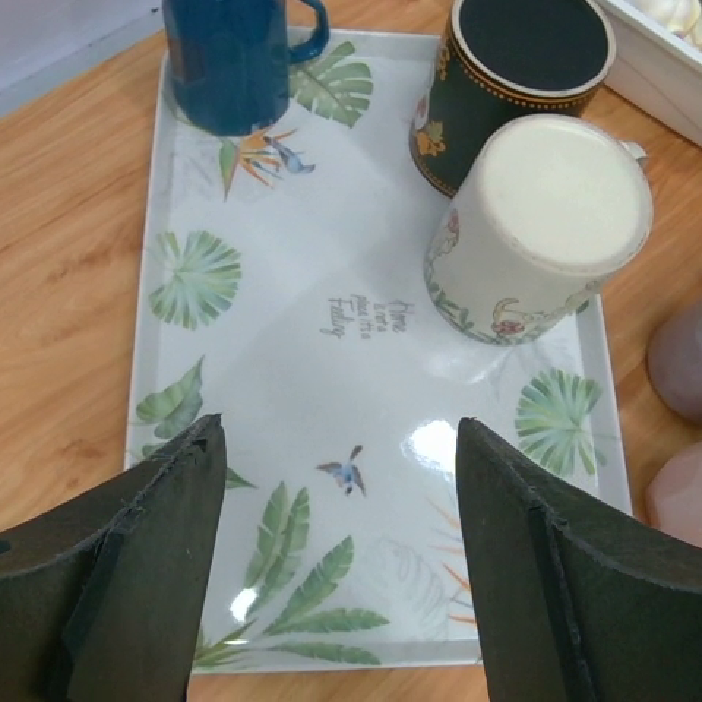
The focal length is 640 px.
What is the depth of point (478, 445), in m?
0.126
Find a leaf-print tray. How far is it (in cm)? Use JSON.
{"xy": [296, 340], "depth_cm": 41.5}
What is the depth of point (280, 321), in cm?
41.8
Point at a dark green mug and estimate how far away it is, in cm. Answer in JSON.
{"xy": [525, 50], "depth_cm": 36.8}
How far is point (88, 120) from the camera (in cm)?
45.9
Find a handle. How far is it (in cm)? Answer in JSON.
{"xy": [304, 51], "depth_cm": 47.4}
